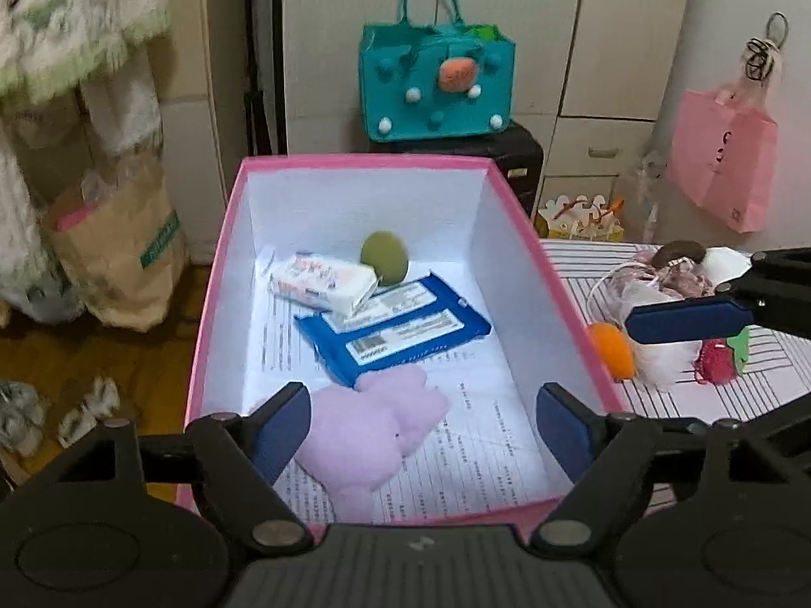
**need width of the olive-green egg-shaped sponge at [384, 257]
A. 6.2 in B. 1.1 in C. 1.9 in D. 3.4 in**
C

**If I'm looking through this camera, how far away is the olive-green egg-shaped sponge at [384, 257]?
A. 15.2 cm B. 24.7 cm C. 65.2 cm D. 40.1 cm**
D

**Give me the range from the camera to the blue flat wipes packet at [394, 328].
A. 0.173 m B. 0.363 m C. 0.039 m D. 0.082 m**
B

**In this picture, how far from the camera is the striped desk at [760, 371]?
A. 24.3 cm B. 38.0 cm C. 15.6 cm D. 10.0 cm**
B

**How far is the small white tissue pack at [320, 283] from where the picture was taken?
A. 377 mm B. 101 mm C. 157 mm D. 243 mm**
A

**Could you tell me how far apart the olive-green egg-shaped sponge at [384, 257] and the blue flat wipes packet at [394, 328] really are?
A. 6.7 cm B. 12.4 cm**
A

